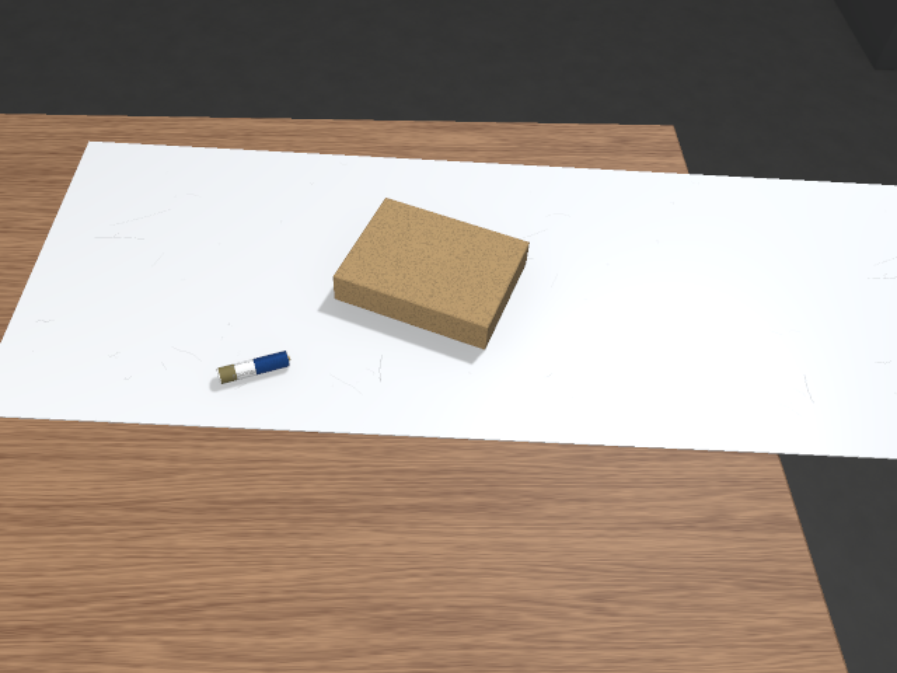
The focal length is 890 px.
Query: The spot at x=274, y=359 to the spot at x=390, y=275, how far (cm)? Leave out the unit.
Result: 9.5
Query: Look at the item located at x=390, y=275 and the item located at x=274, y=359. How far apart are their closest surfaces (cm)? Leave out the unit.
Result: 5.7
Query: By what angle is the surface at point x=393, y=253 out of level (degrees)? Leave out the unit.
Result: 0
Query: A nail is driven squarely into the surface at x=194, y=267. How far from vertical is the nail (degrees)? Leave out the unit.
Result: 0
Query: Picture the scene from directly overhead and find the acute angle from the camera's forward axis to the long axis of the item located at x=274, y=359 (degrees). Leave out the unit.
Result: 65
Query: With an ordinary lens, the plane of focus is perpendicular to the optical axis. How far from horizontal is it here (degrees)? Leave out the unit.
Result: 39
